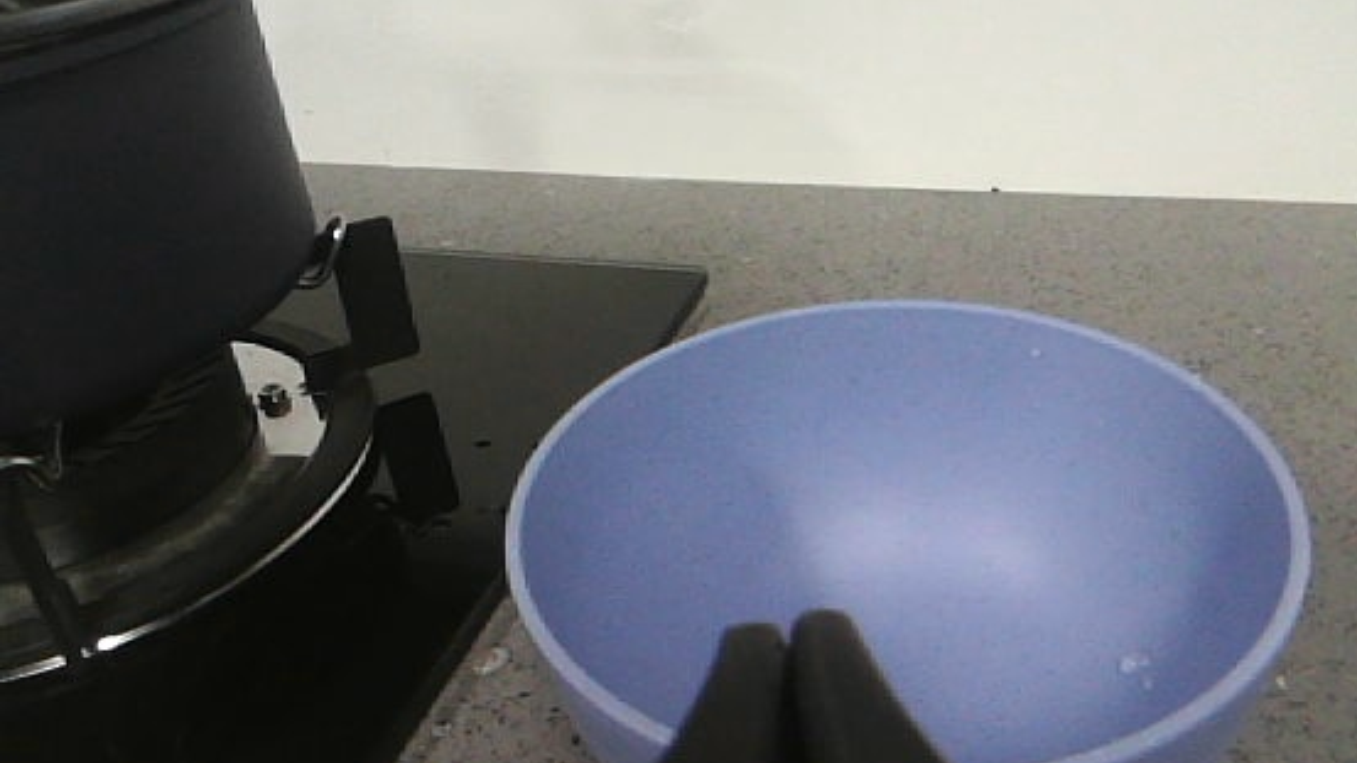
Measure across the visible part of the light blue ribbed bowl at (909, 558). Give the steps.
Actual span ≈ 14.0 cm
Opposite edges: (514, 493), (1290, 640)
Span in pixels = √((1290 − 514)² + (640 − 493)²) = 790 px
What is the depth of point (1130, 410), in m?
0.266
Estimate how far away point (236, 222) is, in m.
0.300
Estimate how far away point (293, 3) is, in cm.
57.2
